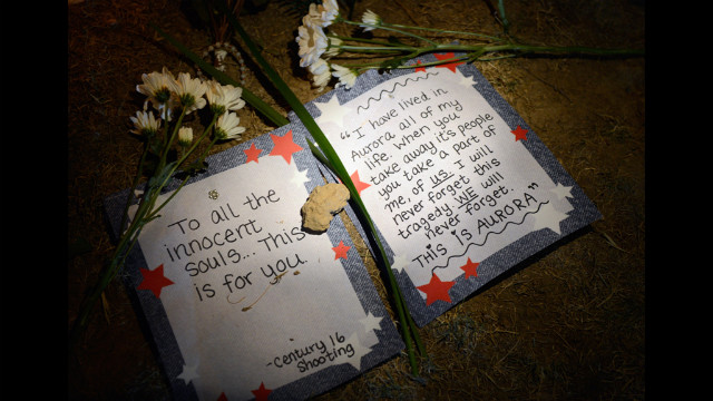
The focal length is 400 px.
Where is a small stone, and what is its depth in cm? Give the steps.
Location: (323, 206)
Edge pixels: (305, 227), (342, 184)
Apparent size = √((342 − 305)² + (227 − 184)²) = 57 px
Real size ≈ 6.0 cm
Distance from the camera = focal length × real size / apparent size = 400 × 6.0 / 57 = 42.1 cm
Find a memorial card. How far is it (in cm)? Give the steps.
Location: (449, 178)
Edge pixels: (355, 82), (525, 256)
Apparent size = √((525 − 355)² + (256 − 82)²) = 243 px
Real size ≈ 28.3 cm
Distance from the camera = focal length × real size / apparent size = 400 × 28.3 / 243 = 46.6 cm
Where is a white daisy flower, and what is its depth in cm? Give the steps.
Location: (158, 91)
Edge pixels: (153, 72), (167, 120)
Apparent size = √((167 − 153)² + (120 − 72)²) = 50 px
Real size ≈ 5.0 cm
Distance from the camera = focal length × real size / apparent size = 400 × 5.0 / 50 = 40.0 cm
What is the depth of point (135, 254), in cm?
42.0
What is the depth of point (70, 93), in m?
0.466
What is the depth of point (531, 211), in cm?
46.6
